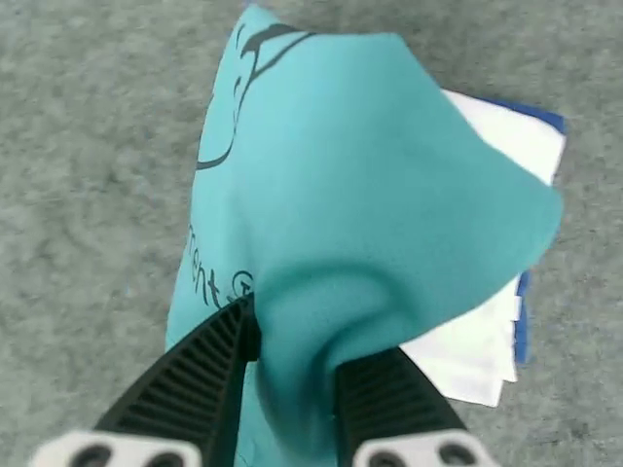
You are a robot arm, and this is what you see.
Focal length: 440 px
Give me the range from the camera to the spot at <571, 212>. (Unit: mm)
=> approx. 293 millimetres
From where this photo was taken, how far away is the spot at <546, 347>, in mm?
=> approx. 291 millimetres
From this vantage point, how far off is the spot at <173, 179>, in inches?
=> approx. 10.3 inches
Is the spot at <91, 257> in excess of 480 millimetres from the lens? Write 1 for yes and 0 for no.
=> 0
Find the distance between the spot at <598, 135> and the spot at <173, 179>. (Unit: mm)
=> approx. 277 millimetres
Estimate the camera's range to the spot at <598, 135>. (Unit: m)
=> approx. 0.295 metres
